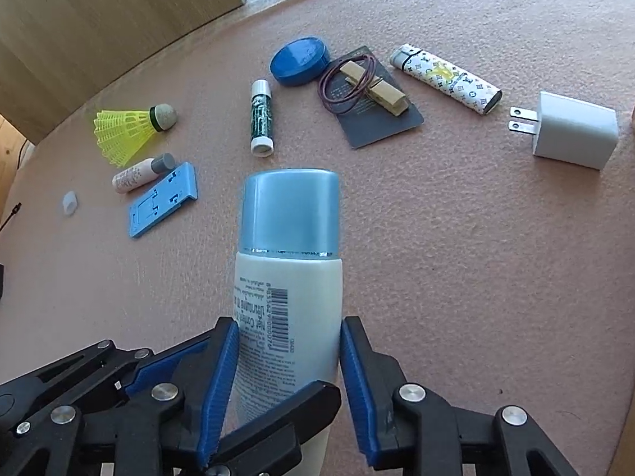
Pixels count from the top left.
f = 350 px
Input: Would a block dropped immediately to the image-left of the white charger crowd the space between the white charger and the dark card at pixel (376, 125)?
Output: yes
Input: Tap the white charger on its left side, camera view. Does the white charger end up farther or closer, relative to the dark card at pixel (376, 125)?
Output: farther
